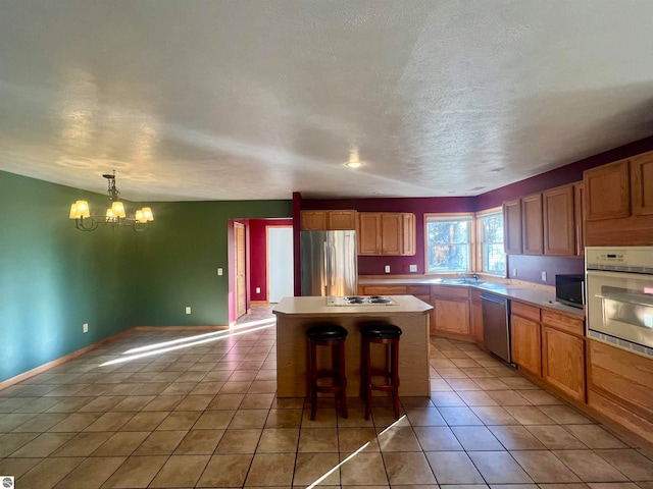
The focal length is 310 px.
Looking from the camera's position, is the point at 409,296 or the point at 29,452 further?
the point at 409,296

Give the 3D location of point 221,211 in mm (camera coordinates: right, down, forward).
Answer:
(-1878, -596, 5605)

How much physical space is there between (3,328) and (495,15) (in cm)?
497

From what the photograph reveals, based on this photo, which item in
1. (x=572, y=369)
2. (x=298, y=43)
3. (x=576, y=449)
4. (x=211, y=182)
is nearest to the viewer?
(x=298, y=43)

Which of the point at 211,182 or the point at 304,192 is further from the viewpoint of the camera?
the point at 304,192

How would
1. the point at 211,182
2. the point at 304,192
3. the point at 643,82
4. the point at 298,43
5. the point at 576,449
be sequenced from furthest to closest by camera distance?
the point at 304,192 → the point at 211,182 → the point at 576,449 → the point at 643,82 → the point at 298,43

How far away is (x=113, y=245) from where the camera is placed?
509 cm

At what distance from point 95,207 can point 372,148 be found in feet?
14.1

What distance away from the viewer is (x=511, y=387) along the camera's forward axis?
317 cm

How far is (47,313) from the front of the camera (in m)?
3.88

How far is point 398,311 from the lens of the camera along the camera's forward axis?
288 centimetres

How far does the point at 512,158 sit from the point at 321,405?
306cm

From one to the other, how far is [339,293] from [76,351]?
147 inches

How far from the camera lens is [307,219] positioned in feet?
16.5

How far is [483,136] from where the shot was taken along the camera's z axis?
8.13 feet

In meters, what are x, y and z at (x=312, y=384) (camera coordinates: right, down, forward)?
(-0.12, 1.22, 2.71)

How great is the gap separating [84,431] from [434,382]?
3.20 m

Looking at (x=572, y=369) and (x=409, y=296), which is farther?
(x=409, y=296)

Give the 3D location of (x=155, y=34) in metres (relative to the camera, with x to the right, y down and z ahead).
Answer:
(-0.68, -0.84, 1.25)

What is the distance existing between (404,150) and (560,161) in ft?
6.03

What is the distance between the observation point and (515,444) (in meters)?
2.26

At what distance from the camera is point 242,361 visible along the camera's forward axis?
4059mm

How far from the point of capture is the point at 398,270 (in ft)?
18.2
